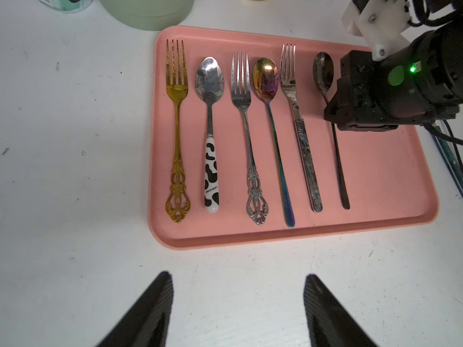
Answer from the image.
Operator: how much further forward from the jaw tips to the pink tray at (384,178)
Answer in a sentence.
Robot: Ignoring sideways offset, the pink tray at (384,178) is ahead of the fingertips along the gripper's axis by 0.197 meters.
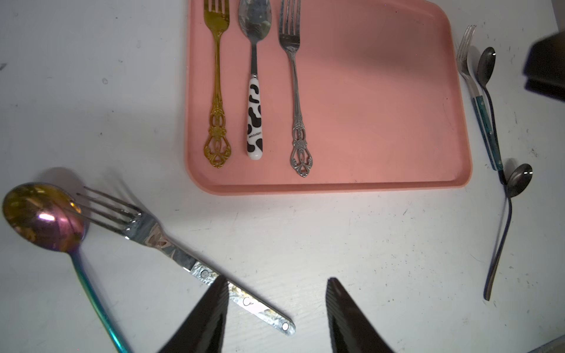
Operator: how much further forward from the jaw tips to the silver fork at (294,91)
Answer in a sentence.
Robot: Ignoring sideways offset, the silver fork at (294,91) is ahead of the fingertips along the gripper's axis by 0.183 meters.
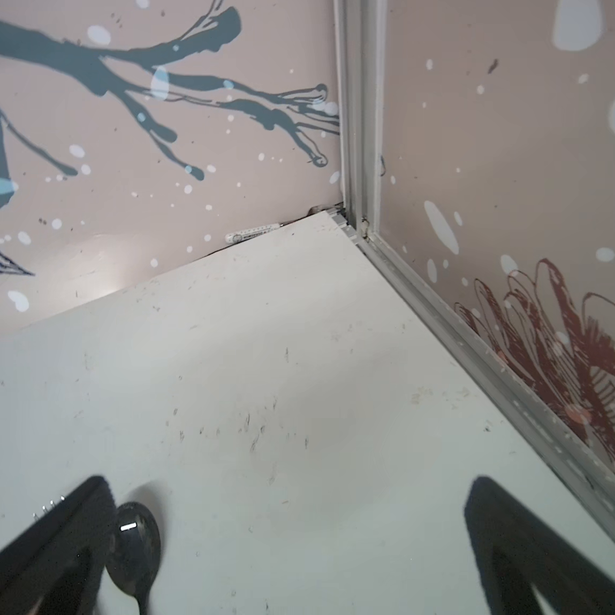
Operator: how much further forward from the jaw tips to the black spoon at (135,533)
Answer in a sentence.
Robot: Ignoring sideways offset, the black spoon at (135,533) is ahead of the fingertips along the gripper's axis by 0.095 meters.
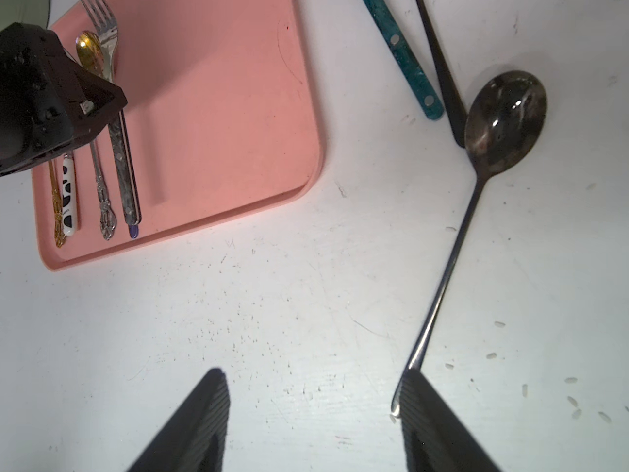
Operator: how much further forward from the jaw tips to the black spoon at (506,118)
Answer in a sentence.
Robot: Ignoring sideways offset, the black spoon at (506,118) is ahead of the fingertips along the gripper's axis by 0.118 meters.
